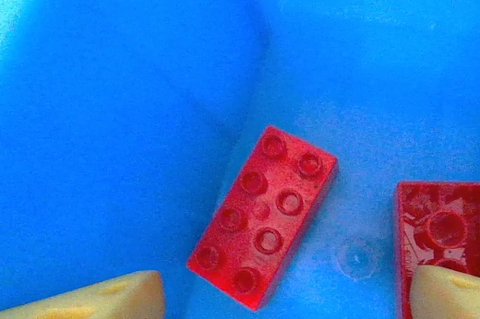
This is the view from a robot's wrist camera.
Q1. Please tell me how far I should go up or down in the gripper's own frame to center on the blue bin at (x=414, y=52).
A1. Up by 1.7 inches

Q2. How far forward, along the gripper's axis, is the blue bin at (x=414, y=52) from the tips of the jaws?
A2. 3.8 inches

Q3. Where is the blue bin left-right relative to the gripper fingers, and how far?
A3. Right by 2.3 inches

